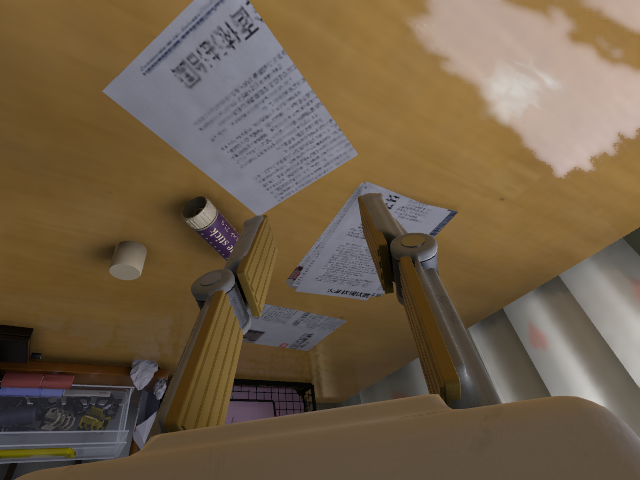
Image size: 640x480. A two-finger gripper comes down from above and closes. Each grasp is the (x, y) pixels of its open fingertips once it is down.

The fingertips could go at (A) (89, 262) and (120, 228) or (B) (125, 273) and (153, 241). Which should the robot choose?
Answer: B

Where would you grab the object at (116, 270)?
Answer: [[100, 248], [157, 260]]

